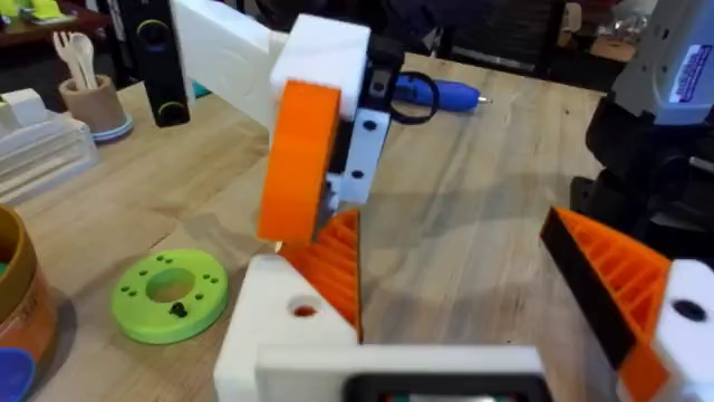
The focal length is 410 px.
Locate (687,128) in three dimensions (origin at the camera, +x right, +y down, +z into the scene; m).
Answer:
(0.269, -0.061, 0.327)

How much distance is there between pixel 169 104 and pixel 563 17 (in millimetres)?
1688

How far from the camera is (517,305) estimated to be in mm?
368

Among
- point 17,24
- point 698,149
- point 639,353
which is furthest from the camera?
point 17,24

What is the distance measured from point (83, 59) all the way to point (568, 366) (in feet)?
2.083

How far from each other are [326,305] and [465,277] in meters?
0.310

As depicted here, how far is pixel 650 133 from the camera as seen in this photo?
1.091 feet

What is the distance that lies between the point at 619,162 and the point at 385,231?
0.225 m

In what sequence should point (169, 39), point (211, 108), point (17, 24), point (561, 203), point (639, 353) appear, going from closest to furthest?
point (639, 353) → point (169, 39) → point (561, 203) → point (211, 108) → point (17, 24)

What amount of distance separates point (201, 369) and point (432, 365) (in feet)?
0.877

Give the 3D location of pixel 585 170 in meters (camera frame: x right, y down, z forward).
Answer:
(0.324, -0.048, 0.569)

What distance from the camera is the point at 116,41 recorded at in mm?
2438

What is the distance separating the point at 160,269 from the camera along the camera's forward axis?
13.60 inches

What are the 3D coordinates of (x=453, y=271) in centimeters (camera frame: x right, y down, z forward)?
(9.7, 6.5, 39.5)

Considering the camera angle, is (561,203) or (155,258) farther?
(561,203)

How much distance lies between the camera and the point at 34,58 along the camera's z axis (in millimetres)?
2583

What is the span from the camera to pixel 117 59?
8.081 feet

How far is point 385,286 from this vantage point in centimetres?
37.5

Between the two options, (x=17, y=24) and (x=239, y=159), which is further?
(x=17, y=24)

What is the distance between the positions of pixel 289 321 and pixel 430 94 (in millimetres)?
629

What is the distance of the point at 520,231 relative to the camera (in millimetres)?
453

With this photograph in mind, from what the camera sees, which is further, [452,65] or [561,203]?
[452,65]

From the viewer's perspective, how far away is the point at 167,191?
463mm
